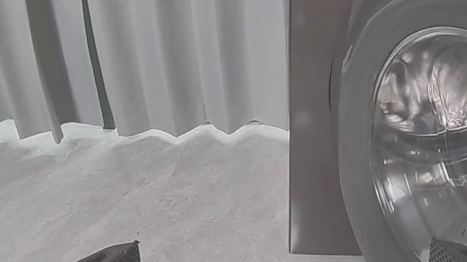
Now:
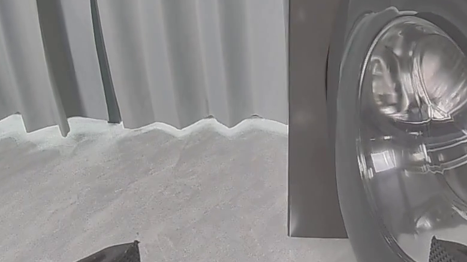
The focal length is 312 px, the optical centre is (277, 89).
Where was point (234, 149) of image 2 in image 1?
[232, 158]
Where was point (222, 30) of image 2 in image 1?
[220, 33]
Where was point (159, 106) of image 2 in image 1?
[154, 113]
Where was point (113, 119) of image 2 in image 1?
[108, 126]
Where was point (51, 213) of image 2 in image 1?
[43, 225]
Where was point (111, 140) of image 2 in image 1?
[106, 148]
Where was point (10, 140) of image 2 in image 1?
[4, 146]
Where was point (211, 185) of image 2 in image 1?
[209, 196]
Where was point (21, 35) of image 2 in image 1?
[12, 39]
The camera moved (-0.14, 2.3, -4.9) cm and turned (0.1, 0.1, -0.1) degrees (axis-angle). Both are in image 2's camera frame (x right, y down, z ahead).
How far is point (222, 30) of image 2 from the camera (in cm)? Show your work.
In image 1: (220, 33)
Lens distortion: small
With the camera's turn undone = (220, 33) rotated by (-0.1, -0.1, 0.1) degrees = (220, 33)
Parallax in y = 33 − 30 = 3 px, too small to triangulate
Estimated depth ≈ 109.6 cm
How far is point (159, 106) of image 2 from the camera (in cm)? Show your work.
In image 1: (154, 113)
Lens distortion: too large to triangulate
Estimated depth ≈ 124.5 cm
